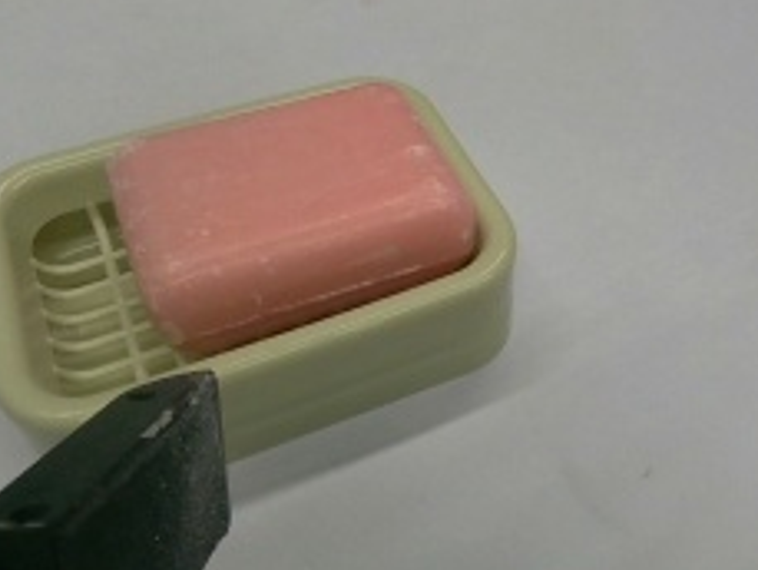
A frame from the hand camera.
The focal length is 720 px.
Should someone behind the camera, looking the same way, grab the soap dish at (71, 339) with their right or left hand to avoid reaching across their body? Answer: left
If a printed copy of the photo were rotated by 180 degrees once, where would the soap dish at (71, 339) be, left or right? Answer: right
